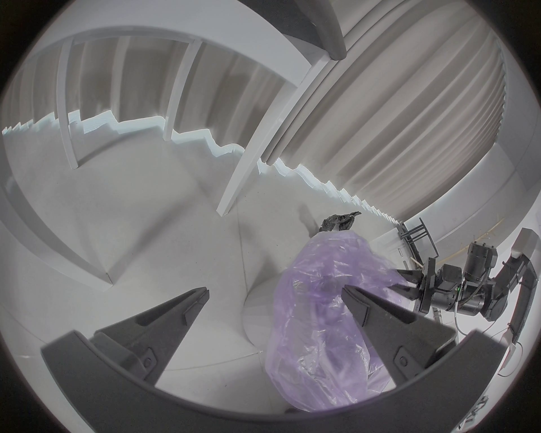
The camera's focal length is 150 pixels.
[INFO] farthest of point (391, 244) and point (269, 214): point (391, 244)
[INFO] point (229, 266) vs point (346, 116) nearer: point (229, 266)
[INFO] camera depth of point (375, 229) (centimetres): 112.0
[INFO] point (349, 156) distance to camera (centimetres): 71.3
